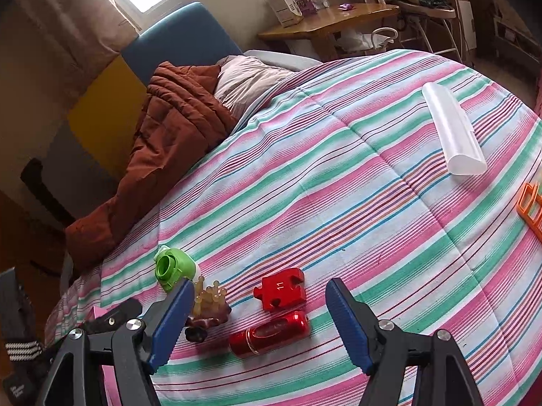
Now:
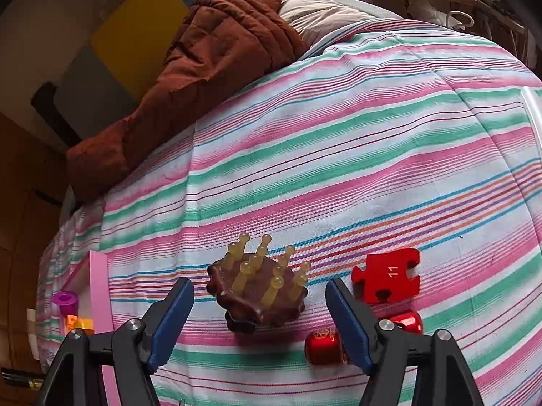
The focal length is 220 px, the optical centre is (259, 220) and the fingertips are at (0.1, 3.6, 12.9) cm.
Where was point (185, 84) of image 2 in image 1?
[147, 174]
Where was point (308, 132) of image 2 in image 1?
[231, 200]
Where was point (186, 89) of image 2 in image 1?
[148, 177]
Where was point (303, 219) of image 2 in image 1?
[228, 264]
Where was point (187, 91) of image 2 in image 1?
[149, 178]
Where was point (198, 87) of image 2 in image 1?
[156, 174]
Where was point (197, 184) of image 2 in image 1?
[164, 249]
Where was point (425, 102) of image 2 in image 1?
[317, 149]
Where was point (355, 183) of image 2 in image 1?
[260, 231]
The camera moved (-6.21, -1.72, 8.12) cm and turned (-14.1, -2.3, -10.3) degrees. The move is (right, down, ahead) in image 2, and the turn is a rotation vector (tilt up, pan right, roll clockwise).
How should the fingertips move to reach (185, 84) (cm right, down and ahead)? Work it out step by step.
In image 1: (147, 174)
Lens distortion: too large to triangulate
Estimated depth ≈ 24.3 cm
Right of the camera ≈ -10.0 cm
Down from the camera ≈ -18.3 cm
From the fingertips = (right, down, depth) - fingertips = (-10.0, -18.3, 24.3) - (0.1, 3.6, 12.9) = (-10.1, -21.9, 11.4) cm
Between the fingers? no
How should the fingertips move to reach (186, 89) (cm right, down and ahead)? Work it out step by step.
In image 1: (148, 177)
Lens distortion: too large to triangulate
Estimated depth ≈ 24.4 cm
Right of the camera ≈ -9.7 cm
Down from the camera ≈ -17.5 cm
From the fingertips = (right, down, depth) - fingertips = (-9.7, -17.5, 24.4) - (0.1, 3.6, 12.9) = (-9.8, -21.1, 11.5) cm
Between the fingers? no
